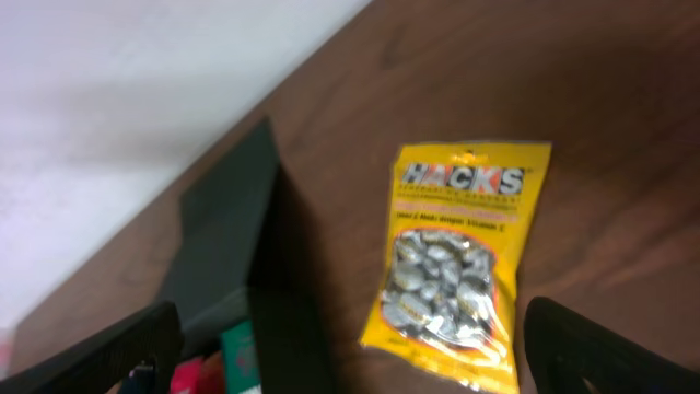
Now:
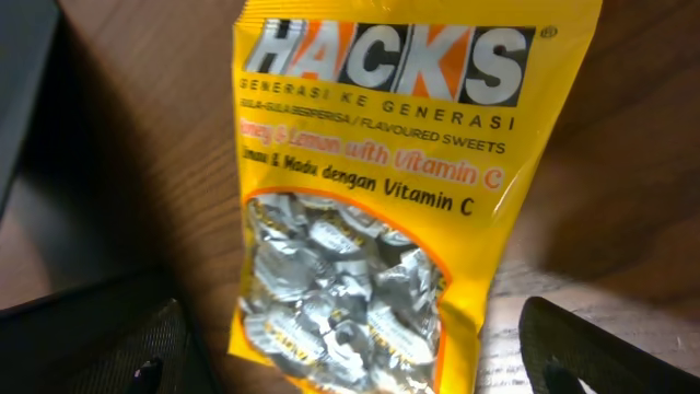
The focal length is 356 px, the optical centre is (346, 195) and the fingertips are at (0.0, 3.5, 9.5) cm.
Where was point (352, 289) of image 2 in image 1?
[449, 277]
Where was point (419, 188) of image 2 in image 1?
[482, 222]
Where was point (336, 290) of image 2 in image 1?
[440, 279]
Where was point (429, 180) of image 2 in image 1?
[486, 219]
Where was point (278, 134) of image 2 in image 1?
[417, 206]
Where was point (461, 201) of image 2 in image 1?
[499, 226]
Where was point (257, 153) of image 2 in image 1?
[406, 214]
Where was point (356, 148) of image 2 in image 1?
[454, 209]
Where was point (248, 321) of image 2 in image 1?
[385, 307]
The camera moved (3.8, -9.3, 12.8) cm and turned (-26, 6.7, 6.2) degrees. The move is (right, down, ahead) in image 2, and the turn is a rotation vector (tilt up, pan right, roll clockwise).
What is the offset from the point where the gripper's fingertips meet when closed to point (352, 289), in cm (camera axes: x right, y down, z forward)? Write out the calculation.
Same point in image 1: (449, 277)
Lens distortion: small
Corrected for the turn = (449, 277) rotated by (26, -6.7, -6.2) degrees = (404, 103)
Disparity in y = 103 − 289 = -186 px
Pixels from centre = 103 − 195 = -92 px
Depth = (focal length × move down − pixels from centre × move ahead) / disparity = (356 × (-9.3) − (-92) × 12.8) / (-186) = (-3310.8 − (-1177.6)) / (-186) = -2133.2 / (-186) = 11.5 cm
Right of the camera = (x − centre x) × depth / focal length = (352 − 346) × 11.5 / 356 = 0.2 cm
Down from the camera = (y − centre y) × depth / focal length = (289 − 195) × 11.5 / 356 = 3.0 cm
Offset = (right, down, depth) − fingertips = (0.2, 3.0, 11.5) − (0.0, 3.5, 9.5) = (0.2, -0.5, 2.0) cm
Would closing now pinch that exact spot? no
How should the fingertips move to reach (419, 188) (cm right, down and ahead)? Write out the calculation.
Same point in image 1: (482, 222)
Lens distortion: small
Corrected for the turn = (482, 222) rotated by (26, -6.7, -6.2) degrees = (437, 42)
Disparity in y = 42 − 188 = -146 px
Pixels from centre = 42 − 195 = -153 px
Depth = (focal length × move down − pixels from centre × move ahead) / disparity = (356 × (-9.3) − (-153) × 12.8) / (-146) = (-3310.8 − (-1958.4)) / (-146) = -1352.4 / (-146) = 9.3 cm
Right of the camera = (x − centre x) × depth / focal length = (419 − 346) × 9.3 / 356 = 1.9 cm
Down from the camera = (y − centre y) × depth / focal length = (188 − 195) × 9.3 / 356 = -0.2 cm
Offset = (right, down, depth) − fingertips = (1.9, -0.2, 9.3) − (0.0, 3.5, 9.5) = (1.9, -3.7, -0.2) cm
Would closing now pinch that exact spot? no
